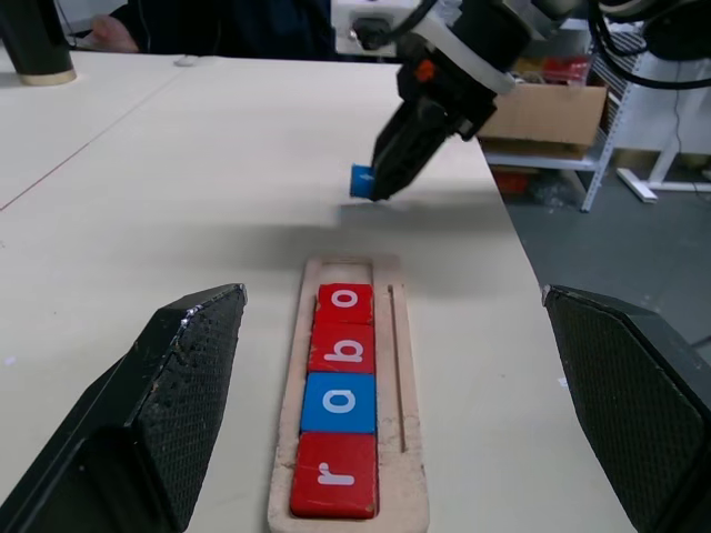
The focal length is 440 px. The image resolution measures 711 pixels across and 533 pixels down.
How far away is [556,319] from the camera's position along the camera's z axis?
3.83 inches

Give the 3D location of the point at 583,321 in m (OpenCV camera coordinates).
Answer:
(0.044, 0.010, 0.085)

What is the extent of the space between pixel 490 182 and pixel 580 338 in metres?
0.333

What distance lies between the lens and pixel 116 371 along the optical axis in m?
0.063

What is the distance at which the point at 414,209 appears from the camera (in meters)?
0.355

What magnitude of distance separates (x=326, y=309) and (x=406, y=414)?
0.239ft

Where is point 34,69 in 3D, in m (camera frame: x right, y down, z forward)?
(-0.430, -0.267, 0.574)

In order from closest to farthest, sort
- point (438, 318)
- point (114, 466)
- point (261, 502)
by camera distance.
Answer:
point (114, 466), point (261, 502), point (438, 318)

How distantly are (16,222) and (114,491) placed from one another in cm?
34.6

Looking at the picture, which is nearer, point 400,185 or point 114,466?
point 114,466

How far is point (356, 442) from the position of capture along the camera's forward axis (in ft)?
0.591

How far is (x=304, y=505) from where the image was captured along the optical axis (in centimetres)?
16.0

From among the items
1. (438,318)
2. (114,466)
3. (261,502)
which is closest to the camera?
(114,466)

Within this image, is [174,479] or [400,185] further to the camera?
[400,185]

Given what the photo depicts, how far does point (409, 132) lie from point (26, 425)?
0.253 metres

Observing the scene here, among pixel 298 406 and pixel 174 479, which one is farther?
pixel 298 406

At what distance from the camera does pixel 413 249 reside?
310 mm

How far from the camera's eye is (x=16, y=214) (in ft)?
1.070

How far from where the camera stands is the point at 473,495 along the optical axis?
0.175 meters

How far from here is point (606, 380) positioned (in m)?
0.078

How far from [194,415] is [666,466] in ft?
0.242

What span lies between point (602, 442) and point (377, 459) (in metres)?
0.115

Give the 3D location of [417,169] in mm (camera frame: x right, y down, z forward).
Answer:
(40, -66, 292)
